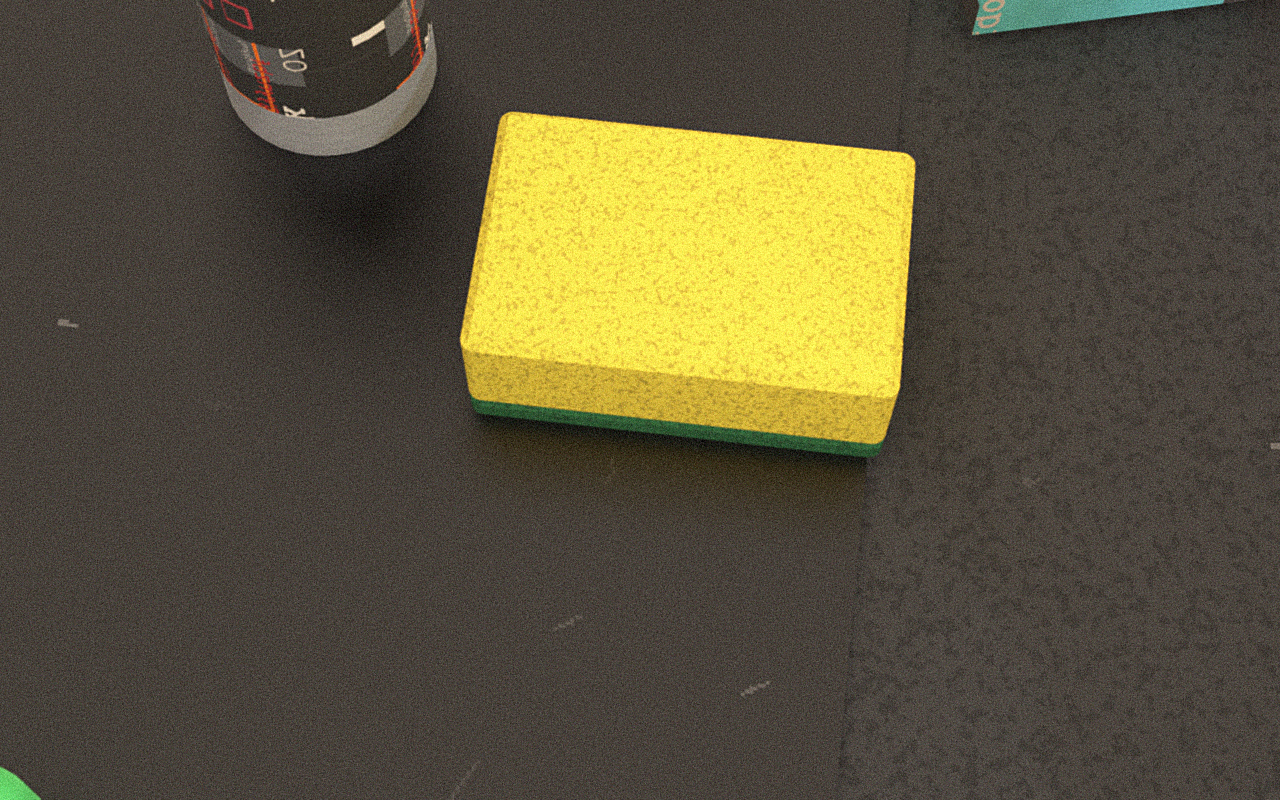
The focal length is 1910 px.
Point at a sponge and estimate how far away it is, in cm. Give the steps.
Position in the image: (690, 284)
Edges: (474, 261), (904, 307)
Size in pixels = √((904 − 474)² + (307 − 261)²) = 432 px
Real size ≈ 8.6 cm
Distance = focal length × real size / size in pixels = 1910 × 8.6 / 432 = 38.0 cm
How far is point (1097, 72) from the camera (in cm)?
44.3
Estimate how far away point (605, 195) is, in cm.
38.9
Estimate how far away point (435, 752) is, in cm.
37.3
